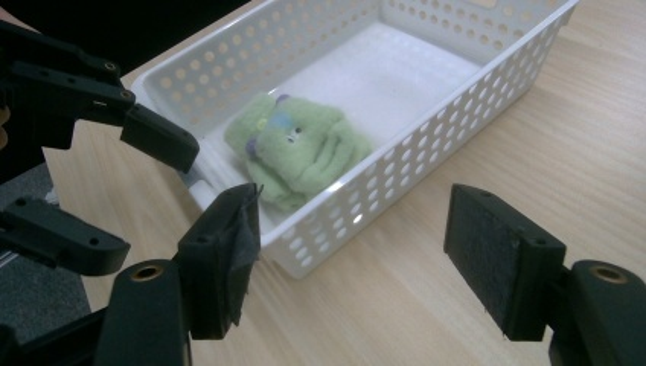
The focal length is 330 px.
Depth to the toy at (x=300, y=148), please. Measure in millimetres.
239 mm, roughly.
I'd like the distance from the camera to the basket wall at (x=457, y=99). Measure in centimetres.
It's about 20.9 cm away.
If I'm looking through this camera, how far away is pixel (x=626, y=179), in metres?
Approximately 0.228 m.
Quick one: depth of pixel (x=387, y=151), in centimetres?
Pixel (x=387, y=151) sits about 18.1 cm away.
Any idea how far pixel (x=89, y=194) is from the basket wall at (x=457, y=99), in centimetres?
They're about 34.8 cm apart.
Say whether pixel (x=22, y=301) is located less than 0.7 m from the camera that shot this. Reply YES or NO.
NO
